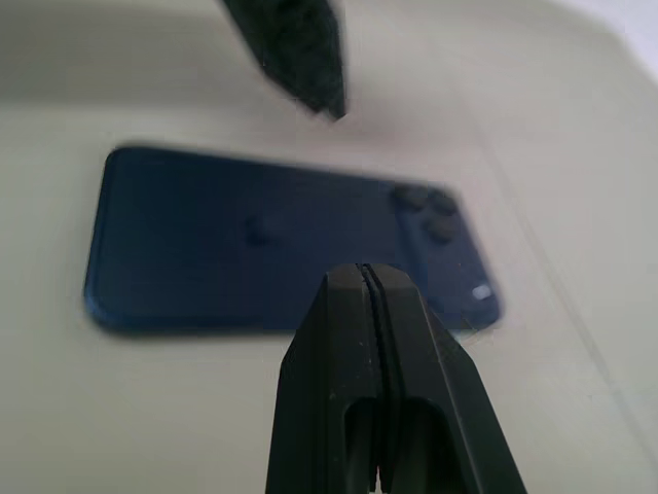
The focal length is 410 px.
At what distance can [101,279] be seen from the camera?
142mm

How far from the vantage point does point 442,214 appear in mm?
229

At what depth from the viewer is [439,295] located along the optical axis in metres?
0.200

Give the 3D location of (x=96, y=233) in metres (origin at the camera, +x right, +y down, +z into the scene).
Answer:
(-0.084, -0.005, 0.149)

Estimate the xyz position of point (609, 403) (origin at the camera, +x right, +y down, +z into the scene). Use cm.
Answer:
(14.8, 8.2, 20.8)

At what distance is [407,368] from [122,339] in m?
0.116

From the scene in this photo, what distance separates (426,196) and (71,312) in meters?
0.179

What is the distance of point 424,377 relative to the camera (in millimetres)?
60

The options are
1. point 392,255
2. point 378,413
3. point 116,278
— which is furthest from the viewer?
point 392,255

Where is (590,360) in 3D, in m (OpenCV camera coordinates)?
(0.148, 0.063, 0.222)

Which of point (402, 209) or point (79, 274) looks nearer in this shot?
point (79, 274)

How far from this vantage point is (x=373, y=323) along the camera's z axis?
69 millimetres

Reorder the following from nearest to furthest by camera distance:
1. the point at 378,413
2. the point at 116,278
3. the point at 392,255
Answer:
the point at 378,413 → the point at 116,278 → the point at 392,255

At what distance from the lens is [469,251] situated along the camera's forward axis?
22.2cm

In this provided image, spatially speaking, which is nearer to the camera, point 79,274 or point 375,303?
point 375,303

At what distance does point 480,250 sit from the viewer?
0.242 meters

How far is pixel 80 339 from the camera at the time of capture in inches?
5.38

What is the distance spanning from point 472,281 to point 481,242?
0.043m

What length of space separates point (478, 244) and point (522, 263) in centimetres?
3.2

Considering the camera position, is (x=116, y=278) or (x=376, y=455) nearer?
(x=376, y=455)

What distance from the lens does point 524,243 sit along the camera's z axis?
10.25 inches

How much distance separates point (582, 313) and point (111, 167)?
264 millimetres
